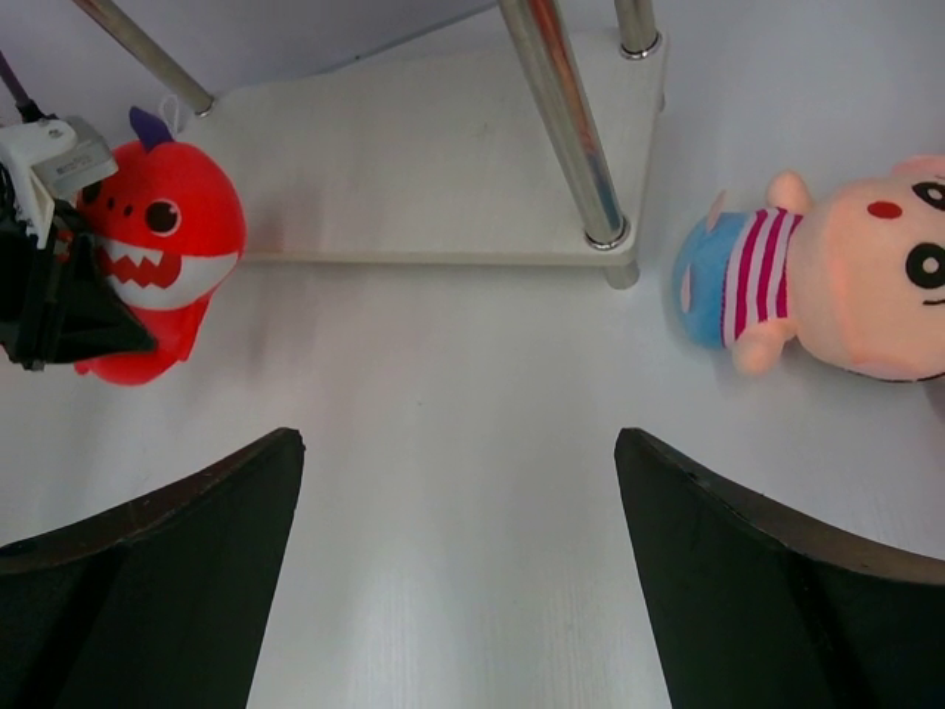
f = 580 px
Aligning the TCP with the bright red plush shark requires a shift to the left.
The distance from the camera to the bright red plush shark is 0.382 metres.
